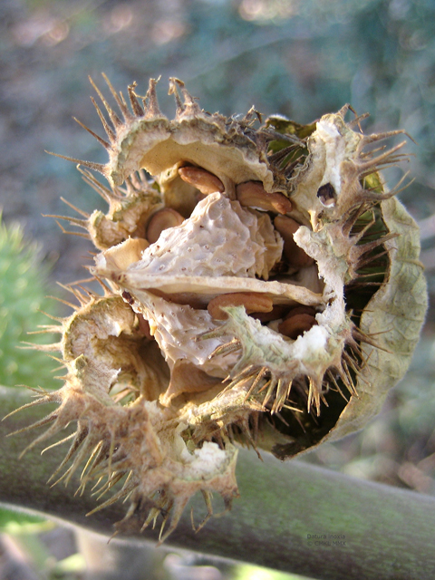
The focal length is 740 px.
The spiny seed pod at <231, 300> is at a depth of 6 cm.
The spiny seed pod at <231, 300> is roughly 4 cm across.
Seen from the camera, the brown seed at <239, 301> lies at a depth of 6 cm.
